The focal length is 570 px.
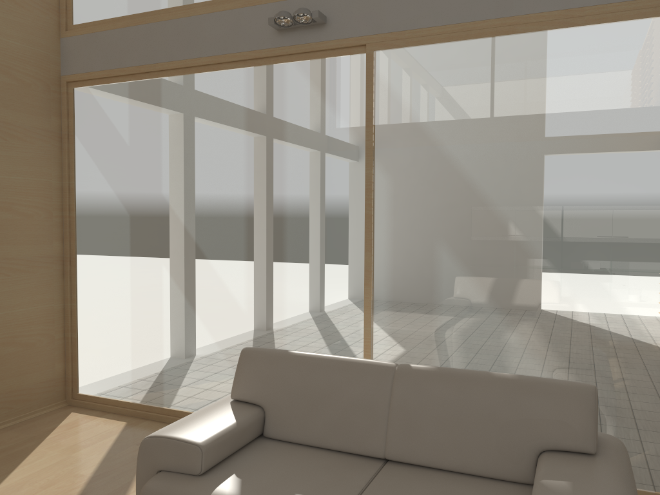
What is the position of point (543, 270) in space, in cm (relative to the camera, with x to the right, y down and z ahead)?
(120, 13, 322)

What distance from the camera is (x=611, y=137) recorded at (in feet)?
10.0

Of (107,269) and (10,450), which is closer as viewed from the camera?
(10,450)

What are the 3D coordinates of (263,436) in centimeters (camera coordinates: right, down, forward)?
(-34, 97, 294)

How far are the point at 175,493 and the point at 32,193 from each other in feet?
9.82

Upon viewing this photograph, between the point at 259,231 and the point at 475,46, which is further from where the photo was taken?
the point at 259,231

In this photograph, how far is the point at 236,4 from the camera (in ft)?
13.0

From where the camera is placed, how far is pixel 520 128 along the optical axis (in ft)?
10.6

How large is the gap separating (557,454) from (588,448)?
12 centimetres

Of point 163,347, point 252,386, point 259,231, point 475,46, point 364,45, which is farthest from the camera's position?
point 163,347

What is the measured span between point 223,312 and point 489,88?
2.34 meters

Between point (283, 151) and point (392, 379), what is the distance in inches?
71.9

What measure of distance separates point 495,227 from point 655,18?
134cm

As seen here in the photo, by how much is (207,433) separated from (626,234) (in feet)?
7.78

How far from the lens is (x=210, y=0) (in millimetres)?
4063

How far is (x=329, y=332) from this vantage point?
149 inches

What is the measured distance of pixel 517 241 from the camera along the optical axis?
3.27m

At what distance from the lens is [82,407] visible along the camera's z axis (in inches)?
184

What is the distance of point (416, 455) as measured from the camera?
2.58 m

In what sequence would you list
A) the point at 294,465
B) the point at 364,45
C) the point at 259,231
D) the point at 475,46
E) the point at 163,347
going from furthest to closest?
the point at 163,347 → the point at 259,231 → the point at 364,45 → the point at 475,46 → the point at 294,465

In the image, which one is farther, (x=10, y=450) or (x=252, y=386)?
(x=10, y=450)

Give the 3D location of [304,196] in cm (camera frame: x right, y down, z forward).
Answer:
(-17, -34, 383)

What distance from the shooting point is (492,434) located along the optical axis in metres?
2.48
